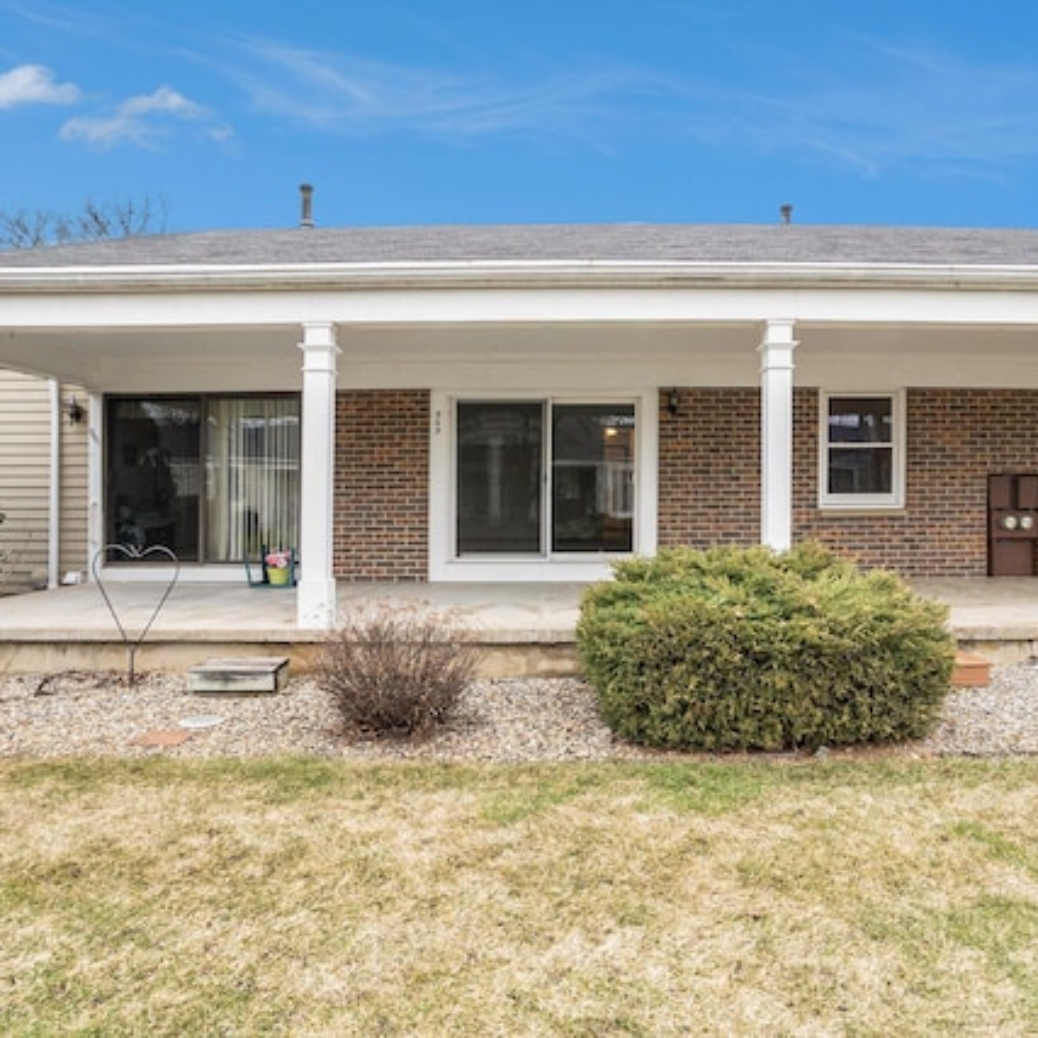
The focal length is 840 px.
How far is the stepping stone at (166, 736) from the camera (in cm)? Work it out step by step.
Endpoints: (134, 739), (191, 738)
True size ≈ 31.4 cm
Size in the image = √((191 - 134)² + (739 - 738)²) = 57 px
Depth = focal length · true size / size in the image = 840 · 31.4 / 57 = 462.7 cm
